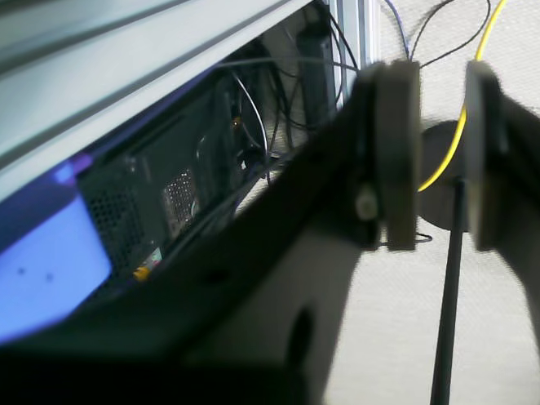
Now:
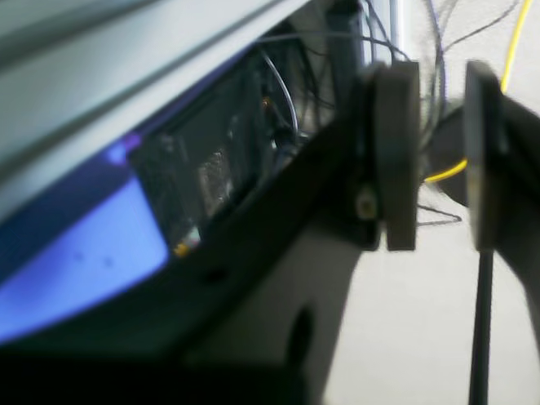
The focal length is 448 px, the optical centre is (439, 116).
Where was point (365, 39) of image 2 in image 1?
[335, 63]
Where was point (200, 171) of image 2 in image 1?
[164, 192]
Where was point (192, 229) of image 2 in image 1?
[155, 251]
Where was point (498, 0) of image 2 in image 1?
[466, 25]
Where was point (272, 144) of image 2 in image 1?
[242, 164]
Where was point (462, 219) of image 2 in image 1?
[433, 238]
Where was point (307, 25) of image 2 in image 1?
[279, 49]
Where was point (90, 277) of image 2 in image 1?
[33, 291]
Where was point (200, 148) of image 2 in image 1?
[165, 168]
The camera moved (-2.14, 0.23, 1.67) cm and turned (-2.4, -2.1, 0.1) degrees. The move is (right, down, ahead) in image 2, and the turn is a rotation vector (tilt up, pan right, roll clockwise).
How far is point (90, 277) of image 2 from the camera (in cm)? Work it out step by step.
Same point in image 1: (33, 291)
Lens distortion: too large to triangulate
Depth by eye ≈ 14.0 cm
